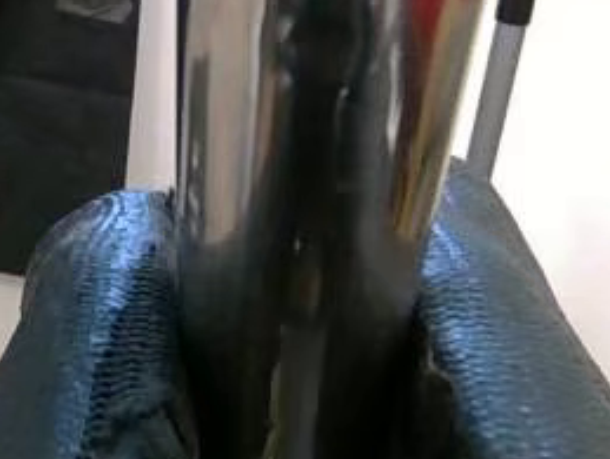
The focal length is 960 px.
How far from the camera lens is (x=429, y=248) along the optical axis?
0.07 m

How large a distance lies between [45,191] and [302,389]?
76.8cm

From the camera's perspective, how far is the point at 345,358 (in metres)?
0.07

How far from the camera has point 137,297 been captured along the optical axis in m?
0.07

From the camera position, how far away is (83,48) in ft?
2.41

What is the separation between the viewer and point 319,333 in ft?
0.22

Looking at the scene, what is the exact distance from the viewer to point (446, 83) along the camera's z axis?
63 millimetres

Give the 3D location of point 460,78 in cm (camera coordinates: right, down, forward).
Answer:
(1.0, -1.0, 6.4)

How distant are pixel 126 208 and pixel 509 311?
0.101 feet

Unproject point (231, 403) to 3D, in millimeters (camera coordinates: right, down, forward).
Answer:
(-6, 13, 72)

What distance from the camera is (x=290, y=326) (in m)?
0.07

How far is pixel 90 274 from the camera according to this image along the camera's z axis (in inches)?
2.76

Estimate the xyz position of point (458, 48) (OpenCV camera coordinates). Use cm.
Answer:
(1.0, -1.2, 6.3)

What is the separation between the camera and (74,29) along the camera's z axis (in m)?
0.73
